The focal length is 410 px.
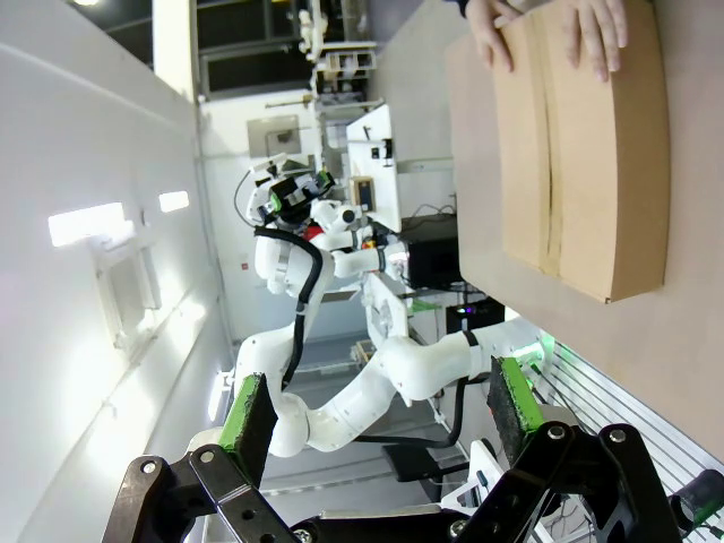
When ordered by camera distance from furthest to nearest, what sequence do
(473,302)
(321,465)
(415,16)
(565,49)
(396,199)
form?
(321,465), (415,16), (473,302), (396,199), (565,49)

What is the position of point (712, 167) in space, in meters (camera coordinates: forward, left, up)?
(0.314, -0.373, 0.120)

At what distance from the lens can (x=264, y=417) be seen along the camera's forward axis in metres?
0.139

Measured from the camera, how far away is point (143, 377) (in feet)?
8.648

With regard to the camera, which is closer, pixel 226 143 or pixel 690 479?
pixel 690 479

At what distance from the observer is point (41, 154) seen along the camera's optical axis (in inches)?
65.23

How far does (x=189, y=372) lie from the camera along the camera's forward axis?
3778mm

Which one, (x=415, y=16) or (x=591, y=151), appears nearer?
(x=591, y=151)

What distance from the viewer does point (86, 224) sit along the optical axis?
7.091 feet

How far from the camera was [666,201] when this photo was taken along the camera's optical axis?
0.388m

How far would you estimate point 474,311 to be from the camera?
2190 mm

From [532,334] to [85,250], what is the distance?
7.969ft

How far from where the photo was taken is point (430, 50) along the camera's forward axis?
2.892 metres

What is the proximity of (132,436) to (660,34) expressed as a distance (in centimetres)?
296.6

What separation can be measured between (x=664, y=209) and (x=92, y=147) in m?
2.986

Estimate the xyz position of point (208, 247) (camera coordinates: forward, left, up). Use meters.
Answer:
(5.359, 2.088, 0.453)

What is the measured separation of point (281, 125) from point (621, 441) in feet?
19.645

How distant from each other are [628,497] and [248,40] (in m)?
6.386

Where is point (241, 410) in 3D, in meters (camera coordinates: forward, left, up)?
(0.128, 0.040, -0.043)

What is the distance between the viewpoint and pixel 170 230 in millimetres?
3823

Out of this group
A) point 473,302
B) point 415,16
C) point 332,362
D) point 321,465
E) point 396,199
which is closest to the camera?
point 396,199

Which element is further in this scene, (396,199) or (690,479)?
(396,199)

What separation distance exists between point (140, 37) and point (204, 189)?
99.92 inches
